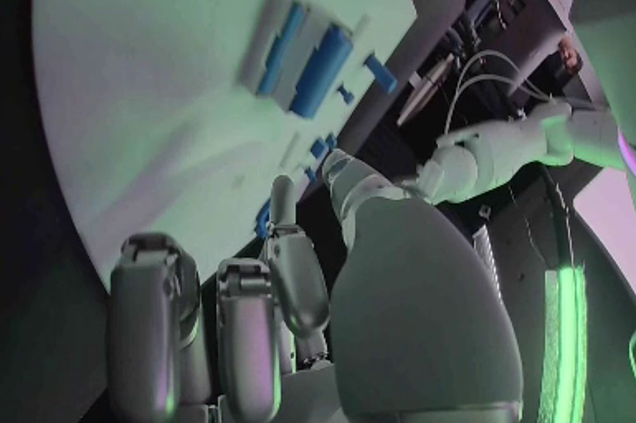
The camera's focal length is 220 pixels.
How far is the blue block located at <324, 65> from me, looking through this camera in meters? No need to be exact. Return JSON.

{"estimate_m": 0.14}

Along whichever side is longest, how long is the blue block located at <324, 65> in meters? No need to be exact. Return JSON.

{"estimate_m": 0.06}

